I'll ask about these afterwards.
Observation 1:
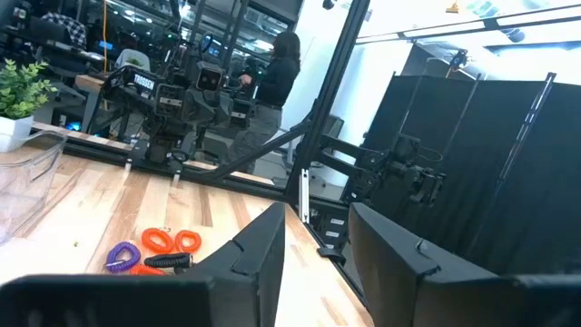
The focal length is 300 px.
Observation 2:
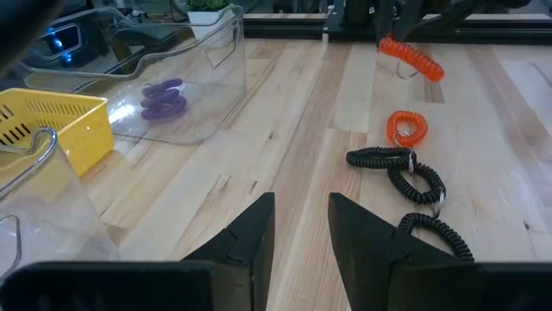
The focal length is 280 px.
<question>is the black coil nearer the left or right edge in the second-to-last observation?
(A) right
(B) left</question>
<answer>(B) left</answer>
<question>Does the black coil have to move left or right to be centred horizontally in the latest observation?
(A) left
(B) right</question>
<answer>(A) left</answer>
